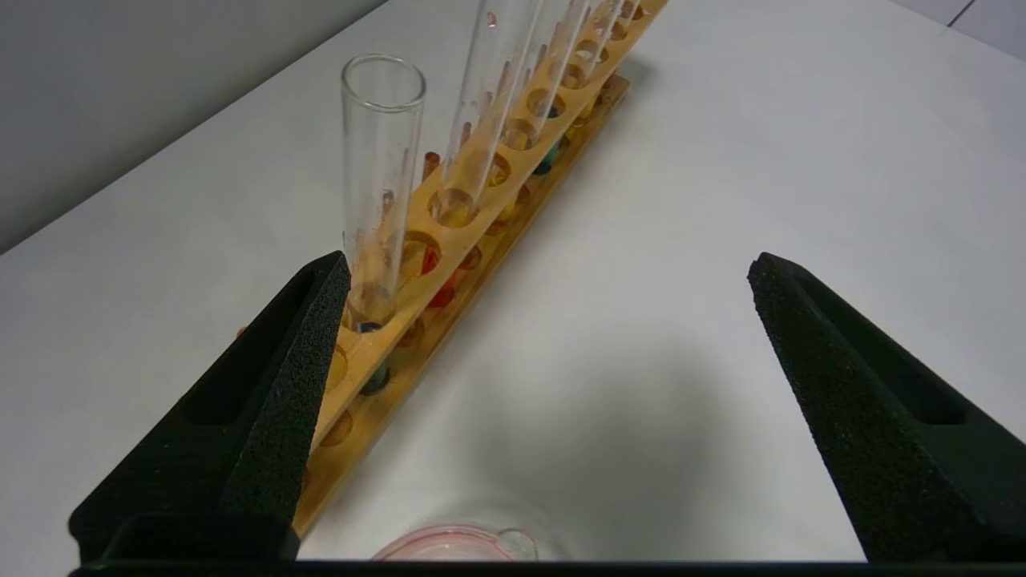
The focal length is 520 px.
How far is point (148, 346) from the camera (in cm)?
26.0
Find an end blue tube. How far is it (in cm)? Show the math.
Location: (381, 183)
Edges: (344, 193), (411, 193)
Span in the image = 411 − 344 = 67 px
Physical span ≈ 1.8 cm
Depth = focal length × physical span / span in the image = 520 × 1.8 / 67 = 14.0 cm
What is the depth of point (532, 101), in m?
0.259
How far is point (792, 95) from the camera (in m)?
0.464
